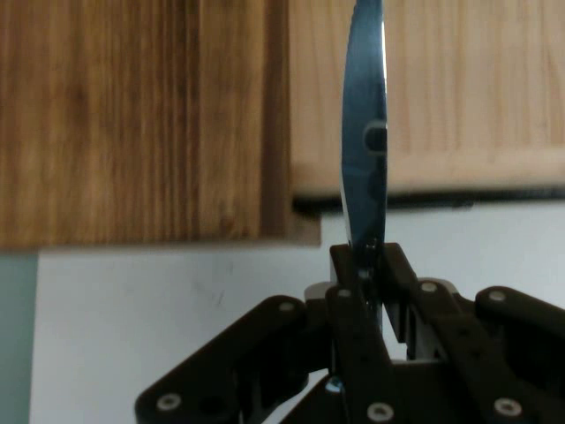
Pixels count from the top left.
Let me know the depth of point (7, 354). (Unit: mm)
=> That's 448mm.
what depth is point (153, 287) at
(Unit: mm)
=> Point (153, 287) sits about 431mm away.
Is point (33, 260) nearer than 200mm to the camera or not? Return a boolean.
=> False
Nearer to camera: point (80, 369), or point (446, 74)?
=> Point (446, 74), by the look of it.
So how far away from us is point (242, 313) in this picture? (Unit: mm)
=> 415mm or so.
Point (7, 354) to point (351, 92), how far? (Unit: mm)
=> Just about 405mm.
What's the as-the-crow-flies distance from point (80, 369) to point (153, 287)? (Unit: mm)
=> That's roughly 89mm.
